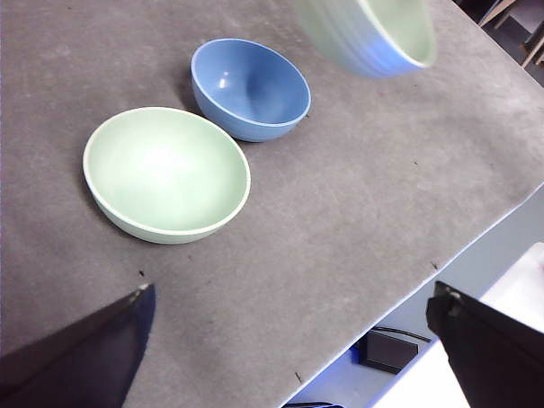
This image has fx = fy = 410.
Tell me the along-axis distance from the gripper's tips to the blue bowl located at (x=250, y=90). In m, please. Format: JSON
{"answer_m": 0.422}

Homework: given the wrist camera view, must the robot's hand move up or down to point directly at the blue bowl? Format: JSON
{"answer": "up"}

Is the blue bowl left or right of the gripper, and by how much? In m, please. Format: JSON Count right as positive.
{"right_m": -0.055}

